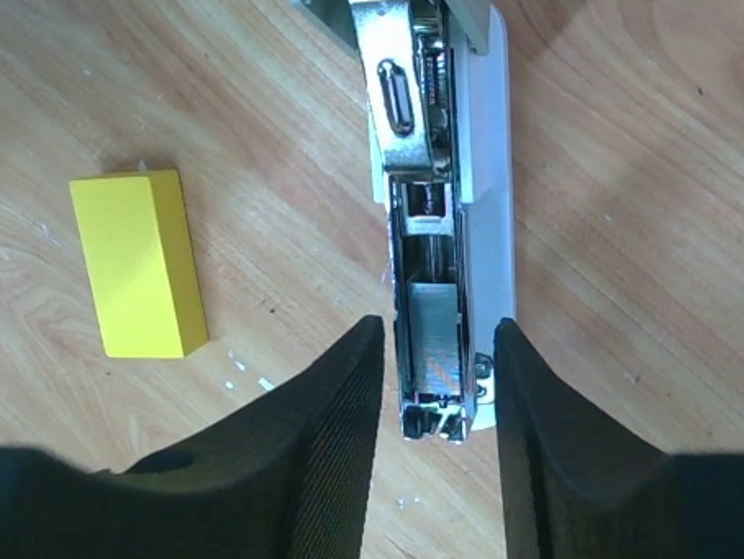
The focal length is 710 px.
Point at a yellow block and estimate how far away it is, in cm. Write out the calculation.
Position in the image: (131, 218)
Opposite edges: (123, 175), (156, 359)
Apparent span = sqrt((156 - 123)^2 + (359 - 175)^2) = 187 px
True span ≈ 5.0 cm
Distance = focal length * true span / apparent span = 710 * 5.0 / 187 = 19.0 cm
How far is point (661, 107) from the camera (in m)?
0.158
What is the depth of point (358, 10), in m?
0.119
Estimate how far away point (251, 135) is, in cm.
18.1
